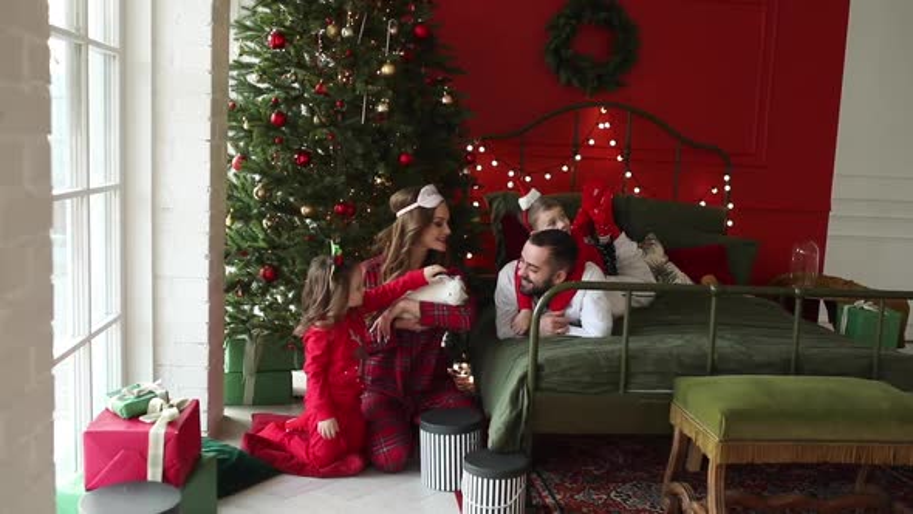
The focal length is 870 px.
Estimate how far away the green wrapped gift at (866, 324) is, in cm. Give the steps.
Edges: (839, 324), (902, 324)
Physical span ≈ 37.1 cm
Span in the image = 902 - 839 = 63 px
Distance = focal length * physical span / span in the image = 870 * 37.1 / 63 = 512.3 cm
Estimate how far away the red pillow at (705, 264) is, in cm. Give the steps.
Edges: (668, 259), (727, 254)
Physical span ≈ 33.0 cm
Span in the image = sqrt((727 - 668)^2 + (259 - 254)^2) = 59 px
Distance = focal length * physical span / span in the image = 870 * 33.0 / 59 = 486.6 cm
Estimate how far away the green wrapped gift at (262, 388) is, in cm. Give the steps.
Edges: (224, 389), (292, 387)
Physical span ≈ 36.0 cm
Span in the image = sqrt((292 - 224)^2 + (389 - 387)^2) = 68 px
Distance = focal length * physical span / span in the image = 870 * 36.0 / 68 = 460.6 cm
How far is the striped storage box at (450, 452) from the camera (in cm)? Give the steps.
Edges: (450, 408), (450, 492)
Physical span ≈ 33.8 cm
Span in the image = 492 - 408 = 84 px
Distance = focal length * physical span / span in the image = 870 * 33.8 / 84 = 350.1 cm
